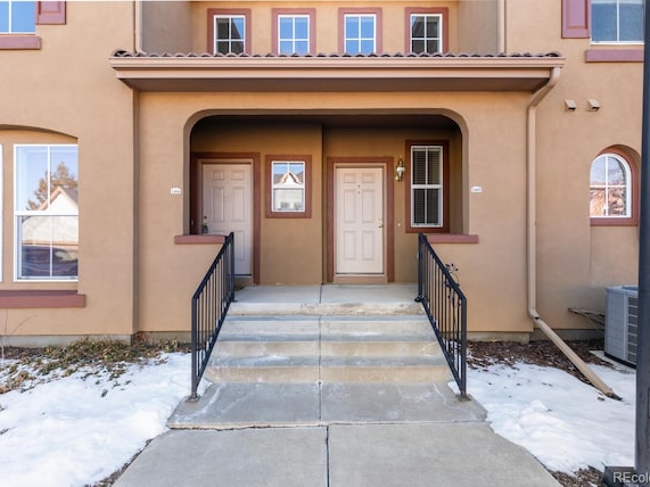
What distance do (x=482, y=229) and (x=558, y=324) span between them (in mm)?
1729

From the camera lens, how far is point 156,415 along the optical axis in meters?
3.25

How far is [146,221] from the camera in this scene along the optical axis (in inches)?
200

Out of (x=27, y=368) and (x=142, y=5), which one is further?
(x=142, y=5)

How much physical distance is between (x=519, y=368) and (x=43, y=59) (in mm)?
6959

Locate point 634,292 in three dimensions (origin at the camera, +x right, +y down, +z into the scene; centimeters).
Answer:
(361, 58, 452)

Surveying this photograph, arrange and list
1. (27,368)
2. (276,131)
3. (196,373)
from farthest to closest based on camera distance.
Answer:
(276,131), (27,368), (196,373)

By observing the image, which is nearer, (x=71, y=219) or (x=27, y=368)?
(x=27, y=368)

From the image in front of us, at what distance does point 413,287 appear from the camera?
6148 millimetres

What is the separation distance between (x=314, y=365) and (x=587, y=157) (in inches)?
182

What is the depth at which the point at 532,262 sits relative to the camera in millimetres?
5088

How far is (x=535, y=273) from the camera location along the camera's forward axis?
5.19 metres

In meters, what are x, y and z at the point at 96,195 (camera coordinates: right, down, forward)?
(-2.93, -0.62, 4.91)

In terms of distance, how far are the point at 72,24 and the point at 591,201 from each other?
24.4ft

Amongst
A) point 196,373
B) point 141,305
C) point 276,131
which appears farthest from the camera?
point 276,131

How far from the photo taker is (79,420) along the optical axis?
10.7 ft

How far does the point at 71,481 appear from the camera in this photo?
98.8 inches

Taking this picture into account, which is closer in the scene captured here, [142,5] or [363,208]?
[142,5]

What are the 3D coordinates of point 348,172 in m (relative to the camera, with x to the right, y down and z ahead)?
(0.43, -1.28, 6.91)

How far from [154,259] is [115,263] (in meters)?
0.46

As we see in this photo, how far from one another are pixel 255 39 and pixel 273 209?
3.14 m

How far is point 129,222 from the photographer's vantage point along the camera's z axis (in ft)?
16.1

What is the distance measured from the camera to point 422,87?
16.3ft
